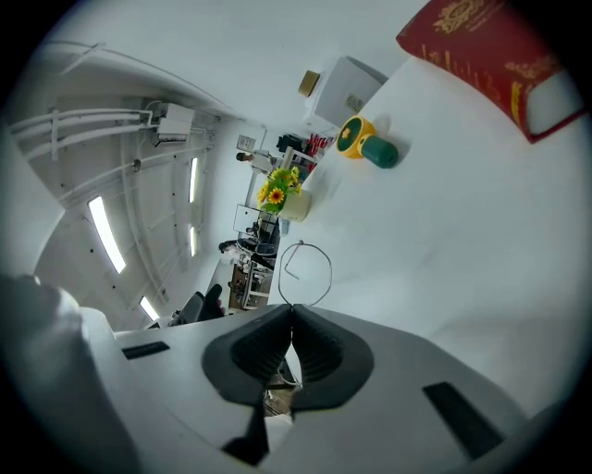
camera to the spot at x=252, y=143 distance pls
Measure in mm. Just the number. 4079
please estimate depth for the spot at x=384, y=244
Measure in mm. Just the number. 155
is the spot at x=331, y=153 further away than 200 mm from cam Yes.
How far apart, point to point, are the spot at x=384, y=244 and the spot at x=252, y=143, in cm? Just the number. 517.2
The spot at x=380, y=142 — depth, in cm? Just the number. 15.3
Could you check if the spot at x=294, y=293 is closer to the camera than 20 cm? No.
